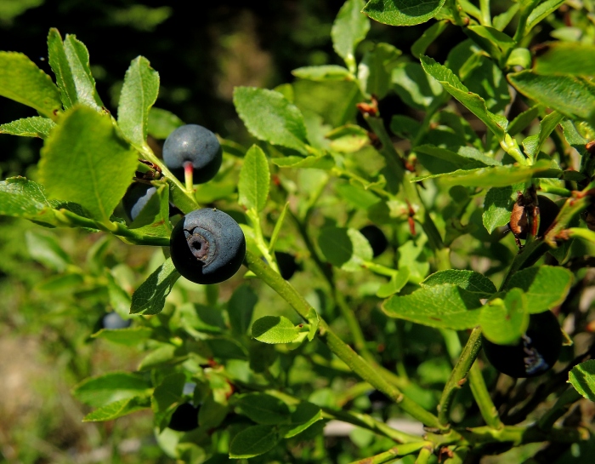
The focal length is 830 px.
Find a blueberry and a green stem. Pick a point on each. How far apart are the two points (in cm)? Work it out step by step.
Blueberry: at (529, 348), depth ≈ 9.7 cm
Green stem: at (337, 341), depth ≈ 10.1 cm
Difference in the image plane ≈ 2.2 cm
Depth difference = 10.1 − 9.7 = 0.4 cm
Distance = √(difference in the image plane² + depth difference²) = √(2.2² + 0.4²) = 2.2 cm
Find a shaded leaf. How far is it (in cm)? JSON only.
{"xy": [87, 163], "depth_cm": 7.7}
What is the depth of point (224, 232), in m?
0.088
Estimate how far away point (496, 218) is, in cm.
9.1
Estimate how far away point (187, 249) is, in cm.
8.7
